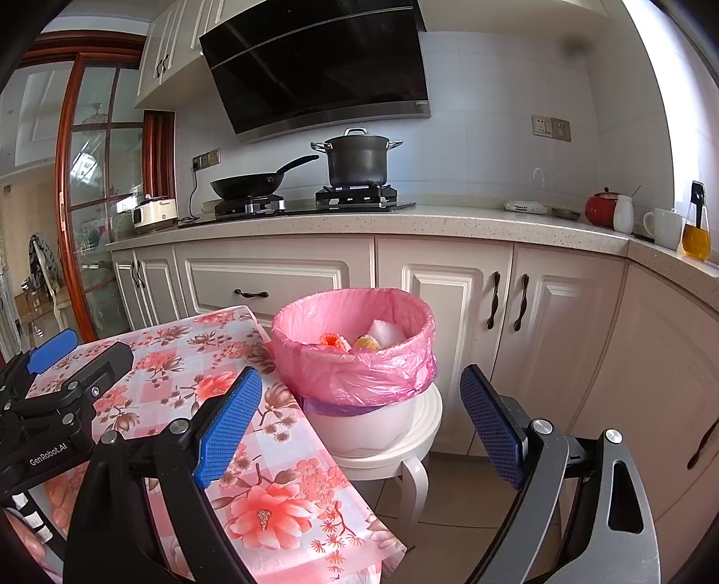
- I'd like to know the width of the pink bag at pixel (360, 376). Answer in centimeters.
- 21.1 centimeters.
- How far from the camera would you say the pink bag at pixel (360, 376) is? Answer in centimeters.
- 31.3 centimeters.
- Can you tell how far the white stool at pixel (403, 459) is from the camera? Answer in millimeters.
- 415 millimeters.
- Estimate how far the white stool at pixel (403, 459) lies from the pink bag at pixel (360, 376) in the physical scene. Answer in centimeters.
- 22.6 centimeters.
